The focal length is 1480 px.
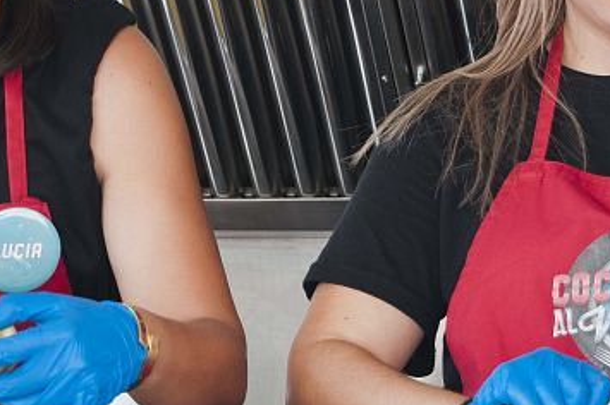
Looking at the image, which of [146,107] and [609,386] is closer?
[609,386]

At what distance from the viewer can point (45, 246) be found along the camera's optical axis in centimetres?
189

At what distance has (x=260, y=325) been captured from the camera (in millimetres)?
3159

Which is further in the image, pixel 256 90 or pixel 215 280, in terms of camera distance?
pixel 256 90

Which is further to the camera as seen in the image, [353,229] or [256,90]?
[256,90]

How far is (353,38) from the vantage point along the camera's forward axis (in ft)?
10.0

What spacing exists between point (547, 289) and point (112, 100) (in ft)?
2.09

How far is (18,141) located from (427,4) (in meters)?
1.20

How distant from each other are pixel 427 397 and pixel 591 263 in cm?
27

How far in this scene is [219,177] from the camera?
3240mm

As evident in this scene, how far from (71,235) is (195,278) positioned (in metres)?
0.21

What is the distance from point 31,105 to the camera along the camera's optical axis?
2.03 meters

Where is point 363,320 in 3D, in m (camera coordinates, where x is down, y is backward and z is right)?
(0.15, -1.91, 0.07)

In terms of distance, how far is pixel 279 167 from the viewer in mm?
3233

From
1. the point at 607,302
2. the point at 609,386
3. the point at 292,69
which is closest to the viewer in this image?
the point at 609,386

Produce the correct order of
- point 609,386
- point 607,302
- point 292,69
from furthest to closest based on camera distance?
point 292,69 > point 607,302 > point 609,386

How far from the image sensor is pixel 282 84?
3.11m

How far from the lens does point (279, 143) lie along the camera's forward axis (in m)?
3.21

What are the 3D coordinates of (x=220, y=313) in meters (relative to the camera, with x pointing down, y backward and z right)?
(0.14, -1.89, -0.11)

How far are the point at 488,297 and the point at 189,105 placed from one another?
1470 millimetres

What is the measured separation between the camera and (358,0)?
9.79 feet

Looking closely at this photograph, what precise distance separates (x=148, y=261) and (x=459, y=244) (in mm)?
403

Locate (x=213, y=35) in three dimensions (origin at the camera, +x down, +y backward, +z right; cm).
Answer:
(-36, -314, -19)
